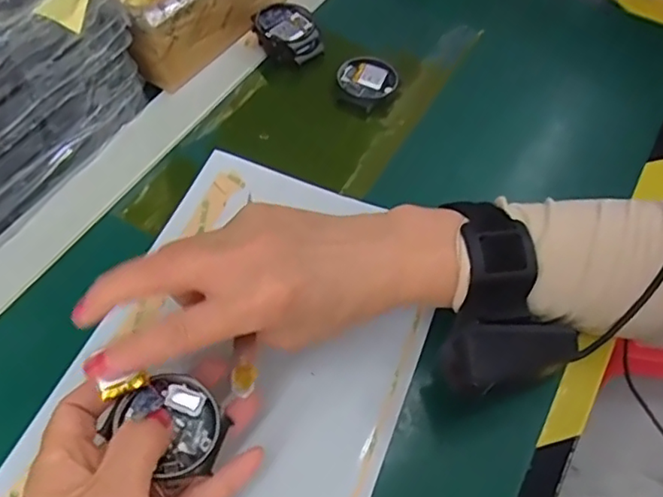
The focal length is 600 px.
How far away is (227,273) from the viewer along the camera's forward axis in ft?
0.86

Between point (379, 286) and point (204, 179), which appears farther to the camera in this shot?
point (204, 179)

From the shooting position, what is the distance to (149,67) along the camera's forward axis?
0.42 meters

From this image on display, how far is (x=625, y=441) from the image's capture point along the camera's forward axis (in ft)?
3.43

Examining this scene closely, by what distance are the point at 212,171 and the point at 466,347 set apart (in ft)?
0.66

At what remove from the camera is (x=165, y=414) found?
0.26 metres

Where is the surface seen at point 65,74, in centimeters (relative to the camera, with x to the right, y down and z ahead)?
(-16.0, -10.5, 36.4)

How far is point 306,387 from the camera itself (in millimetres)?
325

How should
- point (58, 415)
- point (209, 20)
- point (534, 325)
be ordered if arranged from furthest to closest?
point (209, 20) > point (534, 325) > point (58, 415)

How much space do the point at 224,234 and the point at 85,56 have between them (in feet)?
0.59

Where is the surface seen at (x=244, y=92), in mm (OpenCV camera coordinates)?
(-71, -128, 498)

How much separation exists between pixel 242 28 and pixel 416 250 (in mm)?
268

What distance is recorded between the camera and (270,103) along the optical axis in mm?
458

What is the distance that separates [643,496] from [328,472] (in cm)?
95.6

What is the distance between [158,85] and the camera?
1.429 ft

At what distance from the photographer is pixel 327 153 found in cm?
44.8

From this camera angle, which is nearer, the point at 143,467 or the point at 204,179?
the point at 143,467

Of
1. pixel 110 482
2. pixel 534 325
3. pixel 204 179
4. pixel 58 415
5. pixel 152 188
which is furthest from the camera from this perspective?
pixel 152 188

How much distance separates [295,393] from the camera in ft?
1.05

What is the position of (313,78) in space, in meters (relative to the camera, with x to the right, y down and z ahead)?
(-0.014, -0.126, 0.449)

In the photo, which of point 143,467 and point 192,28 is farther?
point 192,28

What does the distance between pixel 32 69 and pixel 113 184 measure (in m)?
0.11

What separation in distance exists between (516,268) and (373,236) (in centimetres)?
7.1
